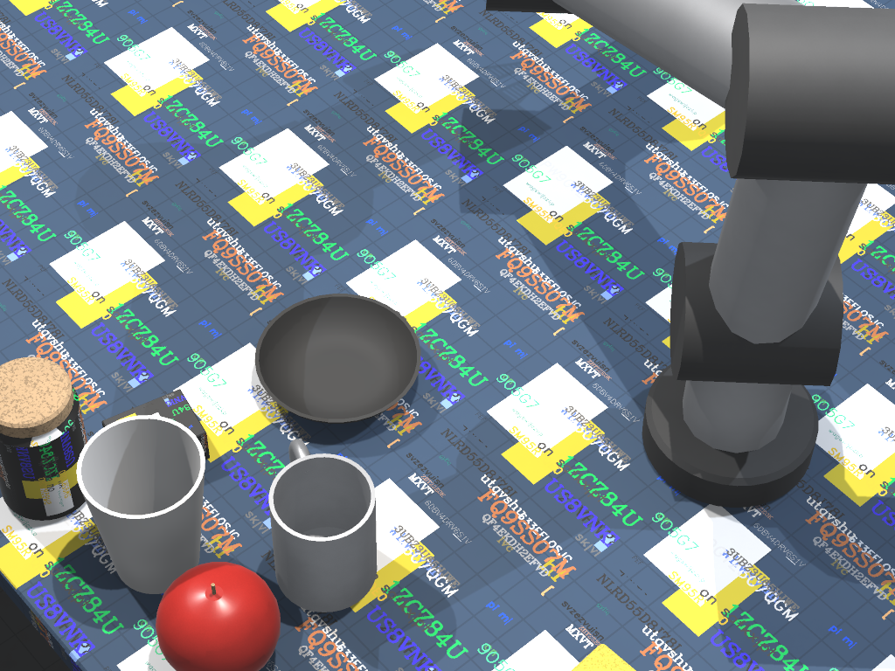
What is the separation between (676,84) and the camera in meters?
1.69

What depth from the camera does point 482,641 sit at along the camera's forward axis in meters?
1.33

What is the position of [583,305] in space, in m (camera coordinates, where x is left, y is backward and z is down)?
(-0.107, -1.522, -0.024)

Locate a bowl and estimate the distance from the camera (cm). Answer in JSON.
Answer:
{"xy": [337, 358], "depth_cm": 147.8}

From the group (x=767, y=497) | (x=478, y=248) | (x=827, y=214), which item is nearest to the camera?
(x=827, y=214)

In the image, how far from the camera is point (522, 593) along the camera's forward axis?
4.432ft

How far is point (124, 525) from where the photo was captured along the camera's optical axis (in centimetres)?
126.1

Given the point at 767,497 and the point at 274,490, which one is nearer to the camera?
the point at 274,490

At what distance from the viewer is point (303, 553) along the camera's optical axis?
1.28 metres

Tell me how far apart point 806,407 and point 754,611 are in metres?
0.16

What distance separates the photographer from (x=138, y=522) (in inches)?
49.48

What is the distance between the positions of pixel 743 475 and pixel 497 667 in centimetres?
22.6

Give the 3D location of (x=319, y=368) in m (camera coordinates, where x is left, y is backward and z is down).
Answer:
(0.097, -1.471, 0.025)

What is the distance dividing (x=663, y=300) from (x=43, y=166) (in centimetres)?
52.6

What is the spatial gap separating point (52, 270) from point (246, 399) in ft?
0.68

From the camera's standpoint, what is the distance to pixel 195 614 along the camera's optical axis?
49.24 inches

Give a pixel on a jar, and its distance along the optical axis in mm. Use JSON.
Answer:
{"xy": [39, 439], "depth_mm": 1310}

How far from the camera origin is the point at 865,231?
5.176 feet

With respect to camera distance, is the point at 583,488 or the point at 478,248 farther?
the point at 478,248
